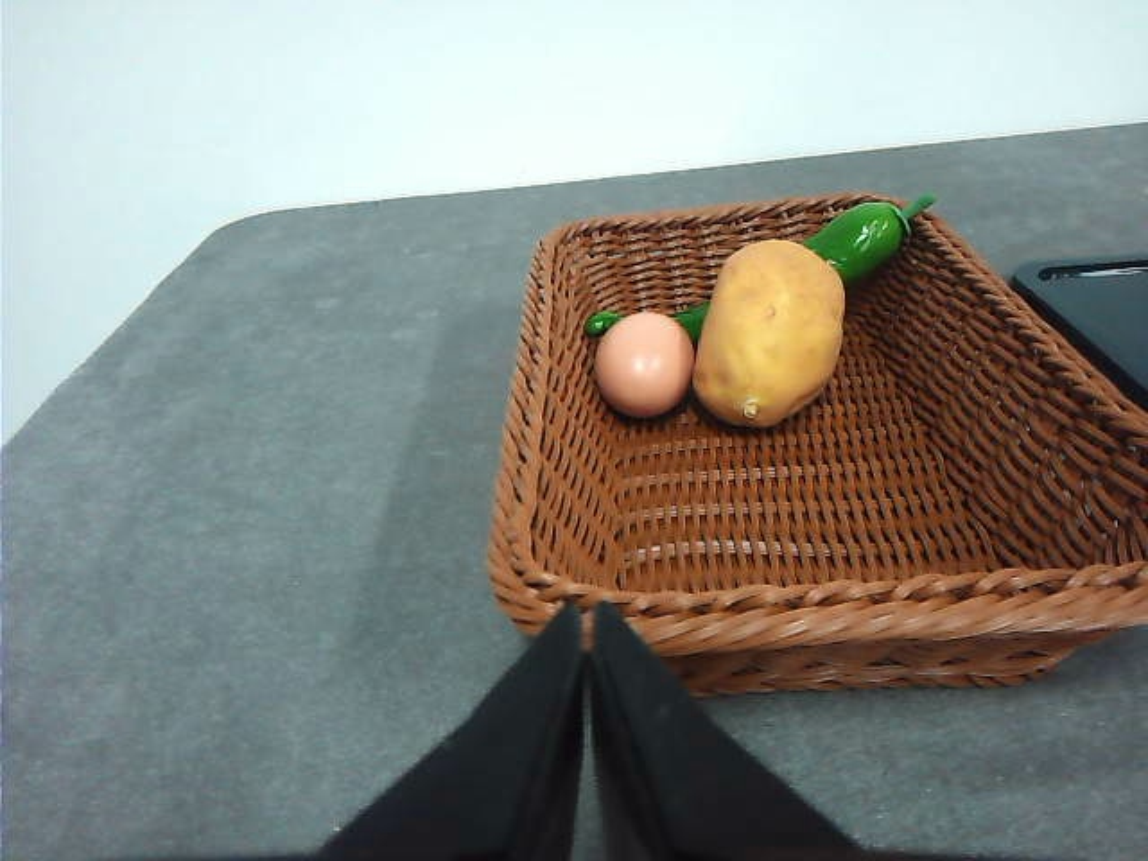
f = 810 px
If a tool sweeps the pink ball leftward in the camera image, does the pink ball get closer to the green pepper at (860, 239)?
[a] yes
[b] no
[b]

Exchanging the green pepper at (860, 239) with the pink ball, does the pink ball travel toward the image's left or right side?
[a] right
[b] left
[a]

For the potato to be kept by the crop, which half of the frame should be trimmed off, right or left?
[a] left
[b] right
[a]

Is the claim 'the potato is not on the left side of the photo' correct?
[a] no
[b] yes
[b]

